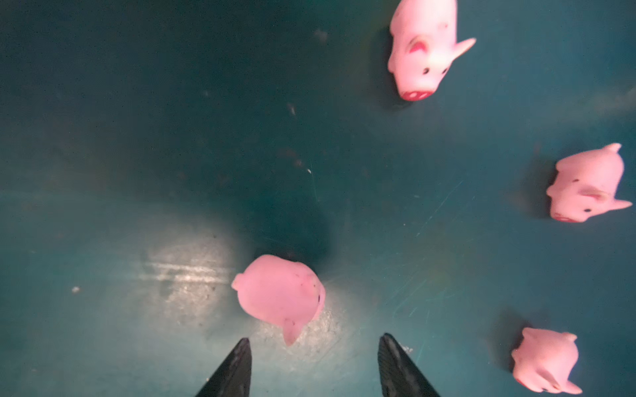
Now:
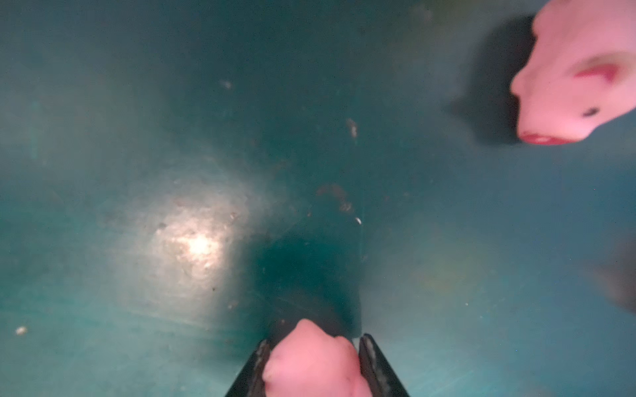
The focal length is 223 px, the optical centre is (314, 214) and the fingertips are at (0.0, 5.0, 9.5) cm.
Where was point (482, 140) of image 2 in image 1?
[382, 105]
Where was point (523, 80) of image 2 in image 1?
[391, 62]
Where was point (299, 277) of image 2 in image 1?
[275, 219]
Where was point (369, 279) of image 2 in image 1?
[328, 215]
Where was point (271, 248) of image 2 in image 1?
[251, 200]
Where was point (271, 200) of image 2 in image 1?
[246, 164]
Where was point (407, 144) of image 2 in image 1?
[331, 114]
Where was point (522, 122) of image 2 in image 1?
[399, 87]
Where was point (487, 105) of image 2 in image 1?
[381, 83]
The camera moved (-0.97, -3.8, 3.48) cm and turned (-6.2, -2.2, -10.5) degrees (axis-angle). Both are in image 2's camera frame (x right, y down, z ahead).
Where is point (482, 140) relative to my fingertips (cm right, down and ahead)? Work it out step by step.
Same point in image 1: (382, 105)
Lens distortion: small
Corrected for the turn = (382, 105) rotated by (6.2, 2.2, 10.5) degrees = (418, 88)
Shift in x = 418 - 482 = -64 px
Pixels from centre = 418 - 314 = 104 px
Depth = (focal length × move right - pixels from centre × move ahead) / shift = (223 × (-0.97) - 104 × 3.48) / (-64) = (-216.31 - 361.92) / (-64) = -578.23 / (-64) = 9.0 cm
Right of the camera ≈ 6.8 cm
Down from the camera ≈ -2.8 cm
Offset = (right, down, depth) - fingertips = (6.8, -2.8, 9.0) - (0.0, 5.0, 9.5) = (6.8, -7.8, -0.5) cm
If I closed now, would that point be between the fingertips? no
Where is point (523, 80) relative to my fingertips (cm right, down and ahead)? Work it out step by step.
Same point in image 1: (391, 62)
Lens distortion: small
Corrected for the turn = (391, 62) rotated by (6.2, 2.2, 10.5) degrees = (439, 40)
Shift in x = 439 - 523 = -84 px
Pixels from centre = 439 - 314 = 125 px
Depth = (focal length × move right - pixels from centre × move ahead) / shift = (223 × (-0.97) - 125 × 3.48) / (-84) = (-216.31 - 435) / (-84) = -651.31 / (-84) = 7.8 cm
Right of the camera ≈ 7.3 cm
Down from the camera ≈ -4.4 cm
Offset = (right, down, depth) - fingertips = (7.3, -4.4, 7.8) - (0.0, 5.0, 9.5) = (7.3, -9.4, -1.7) cm
If I closed now, would that point be between the fingertips? no
